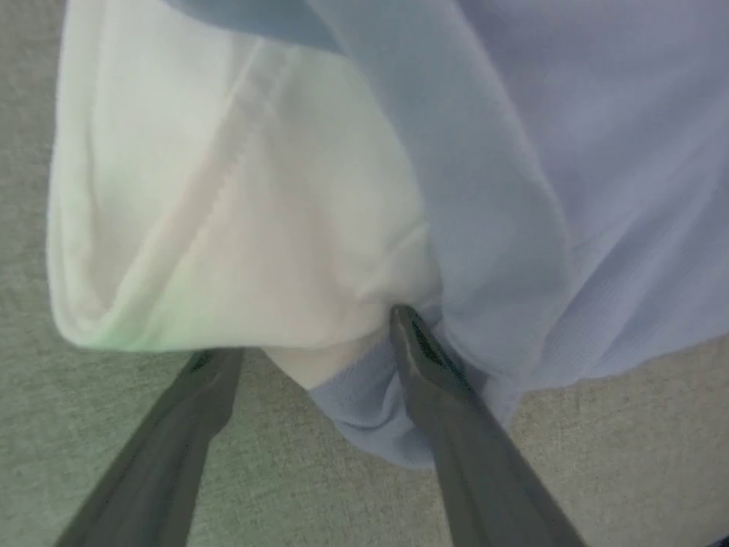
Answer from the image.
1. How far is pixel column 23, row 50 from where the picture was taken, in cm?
6.7 cm
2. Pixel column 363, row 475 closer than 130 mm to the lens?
Yes
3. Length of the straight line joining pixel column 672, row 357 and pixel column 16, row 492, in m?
0.184 m
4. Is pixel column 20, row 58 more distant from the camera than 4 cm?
Yes
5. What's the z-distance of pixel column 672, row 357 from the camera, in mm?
122 mm
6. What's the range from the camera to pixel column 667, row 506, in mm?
135 mm
